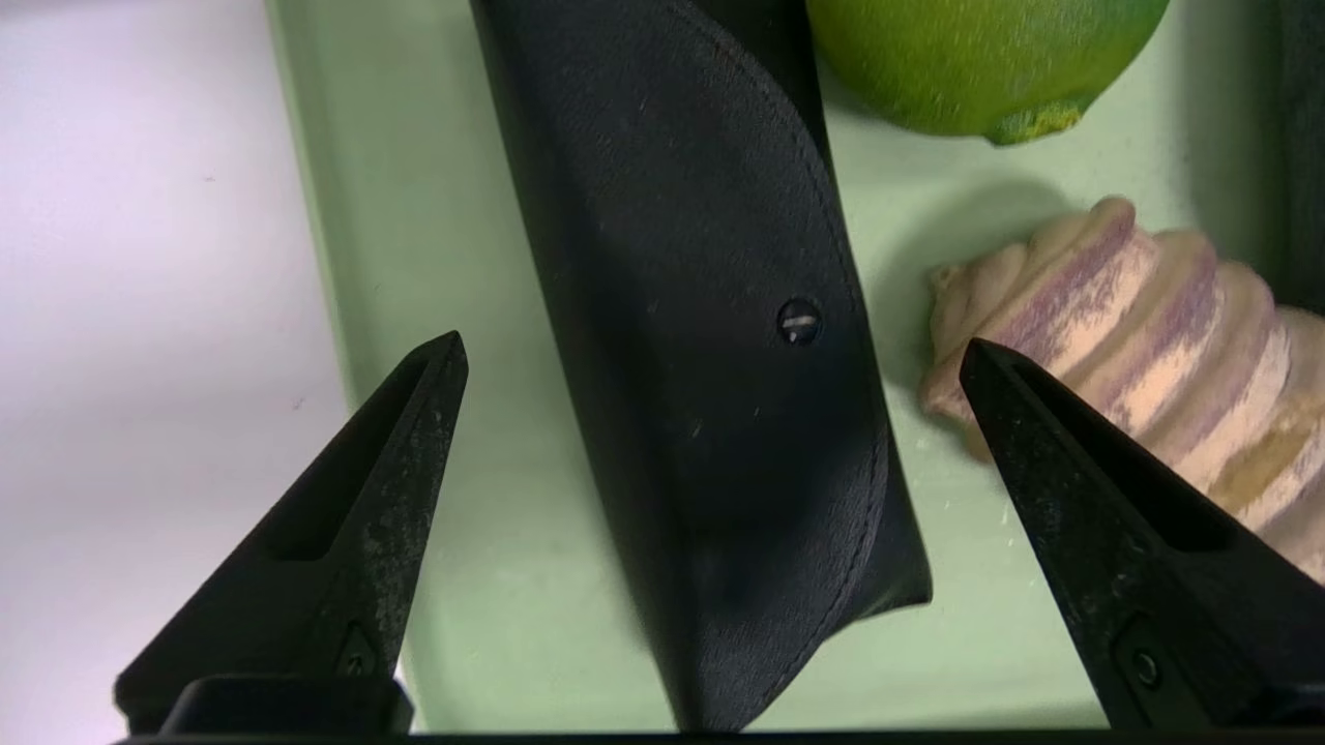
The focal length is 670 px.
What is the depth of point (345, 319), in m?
0.173
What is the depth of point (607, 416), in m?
0.146
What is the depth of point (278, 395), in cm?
18.0
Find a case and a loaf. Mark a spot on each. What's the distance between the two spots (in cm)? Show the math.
Case: pixel (705, 258), depth ~ 13.5 cm
Loaf: pixel (1139, 331), depth ~ 12.7 cm
Gap across the image ~ 8.4 cm
Depth gap = 13.5 - 12.7 = 0.8 cm
Distance = sqrt(gap across the image**2 + depth gap**2) = sqrt(8.4**2 + 0.8**2) = 8.4 cm
